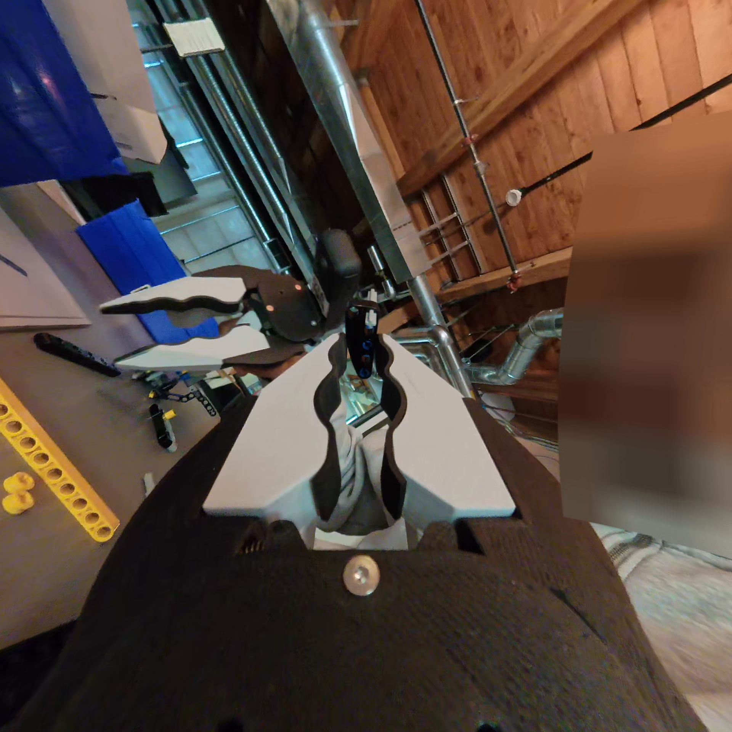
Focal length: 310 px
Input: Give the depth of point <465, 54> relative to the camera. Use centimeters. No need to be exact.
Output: About 237 cm from the camera.
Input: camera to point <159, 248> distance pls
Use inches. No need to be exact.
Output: It's roughly 20 in from the lens.
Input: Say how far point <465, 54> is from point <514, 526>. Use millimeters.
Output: I get 3440 mm.
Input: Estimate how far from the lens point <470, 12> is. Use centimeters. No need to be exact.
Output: I'd say 222 cm.
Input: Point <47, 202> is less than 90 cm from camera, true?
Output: yes
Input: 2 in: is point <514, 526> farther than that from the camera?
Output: yes
